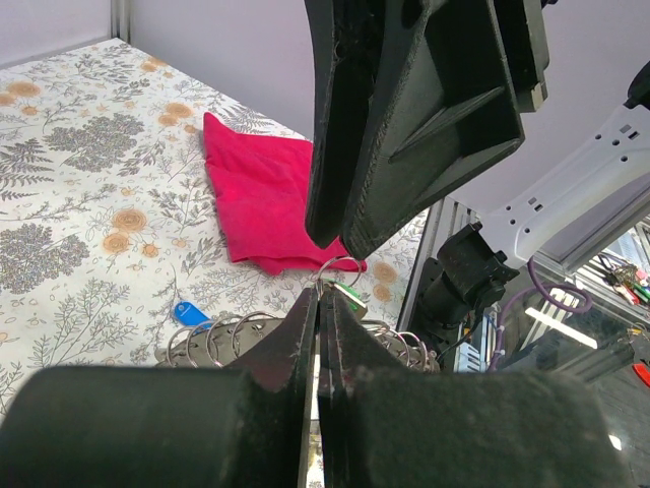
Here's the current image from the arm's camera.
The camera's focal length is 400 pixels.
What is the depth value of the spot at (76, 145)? Around 21.6 inches.
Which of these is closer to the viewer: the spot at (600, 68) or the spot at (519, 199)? It looks like the spot at (519, 199) is nearer.
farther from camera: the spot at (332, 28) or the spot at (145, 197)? The spot at (145, 197) lies farther out.
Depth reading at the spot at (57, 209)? Depth: 18.5 inches.
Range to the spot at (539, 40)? 5.5 inches.
